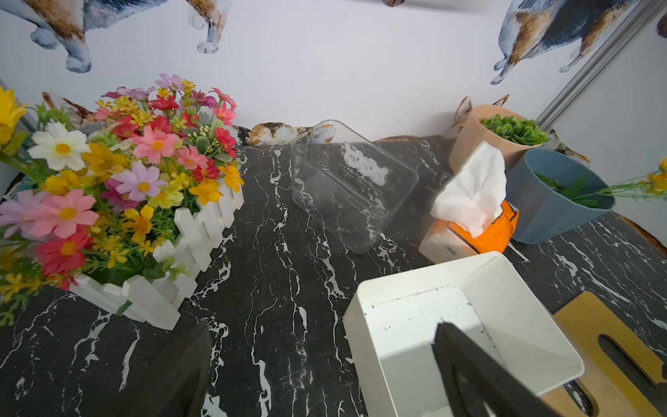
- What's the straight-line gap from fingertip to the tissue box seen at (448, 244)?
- 31.7 cm
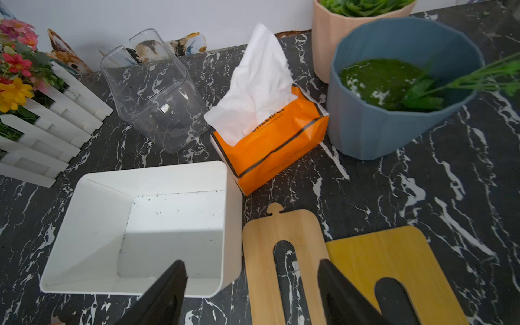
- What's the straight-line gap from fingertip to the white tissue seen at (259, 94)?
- 19.4 cm
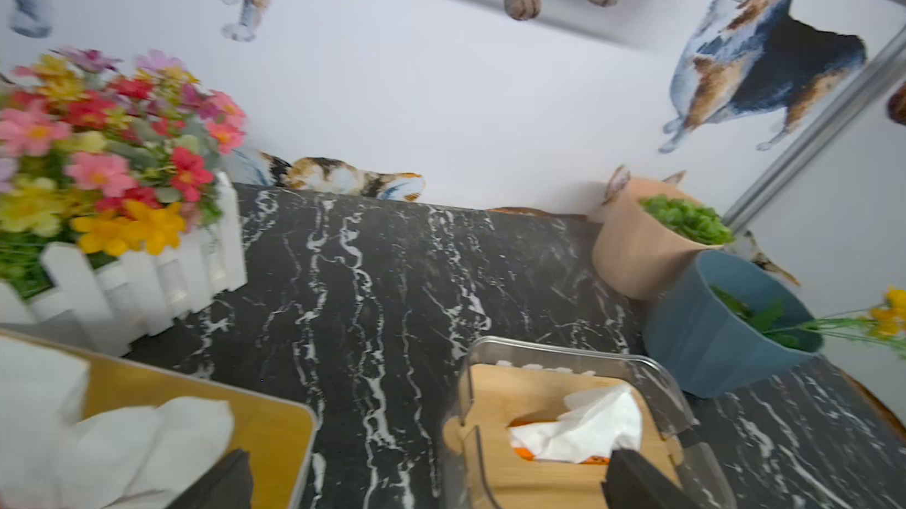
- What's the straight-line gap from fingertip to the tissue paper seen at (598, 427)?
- 21.4 cm
